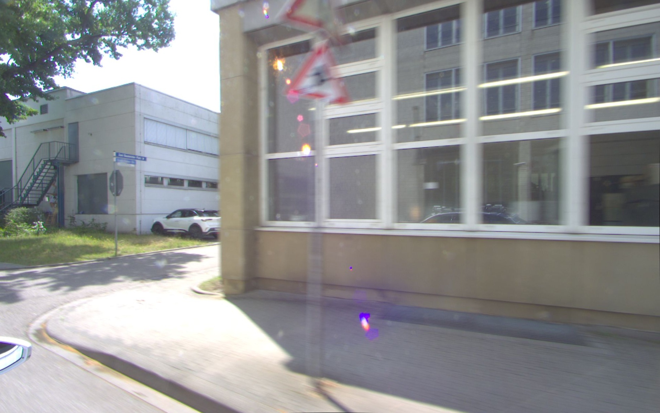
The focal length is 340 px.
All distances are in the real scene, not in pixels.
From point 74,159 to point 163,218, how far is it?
7574 millimetres

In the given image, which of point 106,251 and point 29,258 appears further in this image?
point 106,251

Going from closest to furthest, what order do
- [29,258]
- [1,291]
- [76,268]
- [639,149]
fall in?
[1,291] < [639,149] < [76,268] < [29,258]

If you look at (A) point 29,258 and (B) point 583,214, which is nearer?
(B) point 583,214

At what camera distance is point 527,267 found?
4242mm

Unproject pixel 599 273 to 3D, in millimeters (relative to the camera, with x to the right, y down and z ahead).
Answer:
(3155, 678, 3959)

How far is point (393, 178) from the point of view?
5.13 metres

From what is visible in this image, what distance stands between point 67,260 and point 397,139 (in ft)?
34.1

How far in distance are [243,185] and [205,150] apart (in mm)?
18457

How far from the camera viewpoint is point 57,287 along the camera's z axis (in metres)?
6.64

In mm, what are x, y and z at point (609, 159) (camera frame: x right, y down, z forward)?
(6621, -1218, 8012)

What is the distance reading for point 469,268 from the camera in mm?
4518

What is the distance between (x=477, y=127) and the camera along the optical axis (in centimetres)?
463

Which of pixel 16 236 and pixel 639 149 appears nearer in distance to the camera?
pixel 639 149

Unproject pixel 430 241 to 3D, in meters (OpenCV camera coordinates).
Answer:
(1.40, 0.38, 4.73)

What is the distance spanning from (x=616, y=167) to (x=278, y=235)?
8.07 m

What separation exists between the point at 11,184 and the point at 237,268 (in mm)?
27887

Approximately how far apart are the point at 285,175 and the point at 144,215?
15160 mm

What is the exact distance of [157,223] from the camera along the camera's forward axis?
17.5 metres

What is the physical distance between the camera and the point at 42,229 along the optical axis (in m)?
15.9

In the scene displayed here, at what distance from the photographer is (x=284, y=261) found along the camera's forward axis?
5.75 metres

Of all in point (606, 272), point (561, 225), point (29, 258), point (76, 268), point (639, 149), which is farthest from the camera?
point (29, 258)

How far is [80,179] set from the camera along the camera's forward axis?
20541 mm
